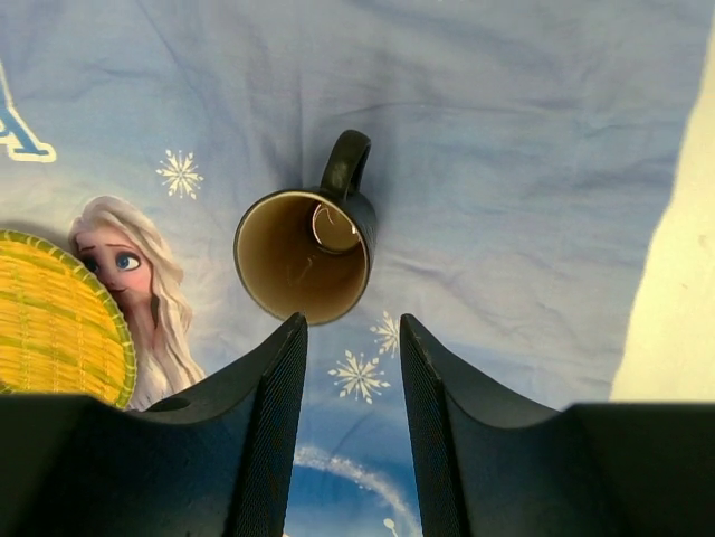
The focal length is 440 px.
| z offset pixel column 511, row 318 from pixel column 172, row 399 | 203 millimeters |
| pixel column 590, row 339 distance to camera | 275 millimeters |
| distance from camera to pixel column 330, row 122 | 259 millimeters |
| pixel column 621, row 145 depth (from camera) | 234 millimeters |
